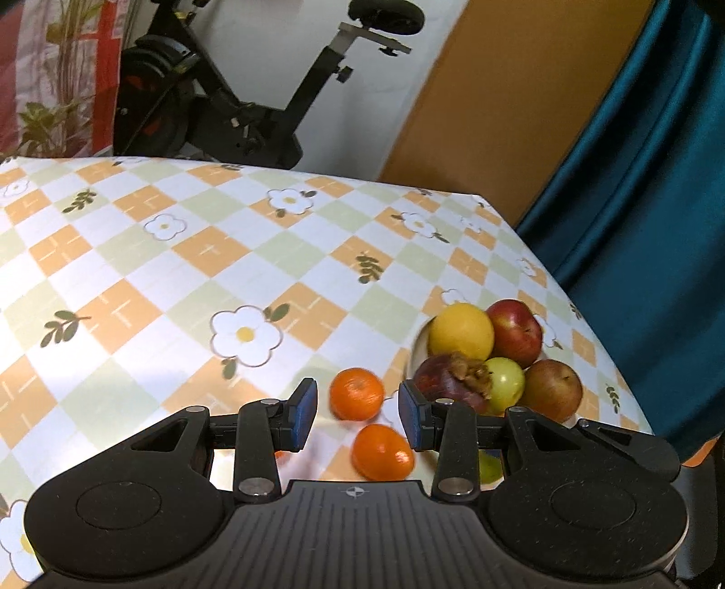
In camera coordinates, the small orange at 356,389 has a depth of 215 mm.
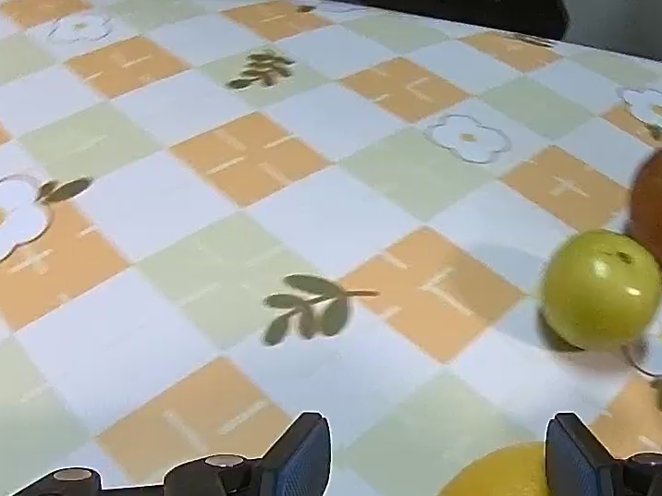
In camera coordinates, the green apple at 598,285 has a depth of 240 mm.
